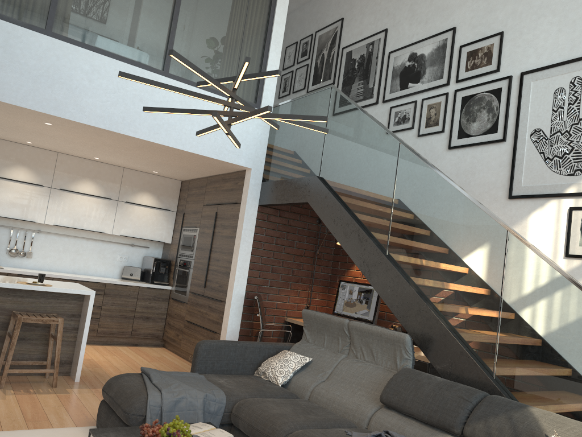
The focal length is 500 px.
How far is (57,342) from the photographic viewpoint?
14.6ft

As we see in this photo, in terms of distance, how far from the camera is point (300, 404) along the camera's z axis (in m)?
3.48

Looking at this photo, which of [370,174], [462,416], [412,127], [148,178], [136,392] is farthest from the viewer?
[148,178]

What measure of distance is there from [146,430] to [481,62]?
14.8 feet

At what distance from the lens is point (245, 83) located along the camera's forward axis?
580 cm

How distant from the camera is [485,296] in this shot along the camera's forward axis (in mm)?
3289

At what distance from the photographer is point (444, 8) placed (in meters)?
5.62

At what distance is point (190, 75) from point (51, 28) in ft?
4.54

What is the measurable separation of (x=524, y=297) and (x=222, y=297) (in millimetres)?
3558

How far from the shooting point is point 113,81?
4928 mm

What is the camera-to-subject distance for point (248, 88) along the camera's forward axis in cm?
582

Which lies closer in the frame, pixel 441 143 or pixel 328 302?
pixel 441 143

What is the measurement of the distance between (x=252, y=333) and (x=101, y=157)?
298 cm

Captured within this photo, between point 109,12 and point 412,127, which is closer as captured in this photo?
point 109,12

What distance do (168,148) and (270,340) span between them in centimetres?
249

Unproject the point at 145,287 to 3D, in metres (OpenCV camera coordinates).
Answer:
(-2.00, 0.94, 6.92)

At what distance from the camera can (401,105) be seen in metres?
5.89

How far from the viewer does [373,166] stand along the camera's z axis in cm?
440

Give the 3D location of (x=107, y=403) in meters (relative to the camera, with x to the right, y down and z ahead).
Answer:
(-1.25, 1.25, 3.43)

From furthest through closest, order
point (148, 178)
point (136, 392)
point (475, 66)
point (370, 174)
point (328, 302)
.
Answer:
point (148, 178)
point (328, 302)
point (475, 66)
point (370, 174)
point (136, 392)

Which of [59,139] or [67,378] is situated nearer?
[67,378]

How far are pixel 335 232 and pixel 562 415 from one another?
2.33 metres

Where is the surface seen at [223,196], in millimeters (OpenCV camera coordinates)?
(-847, -280, 6285)
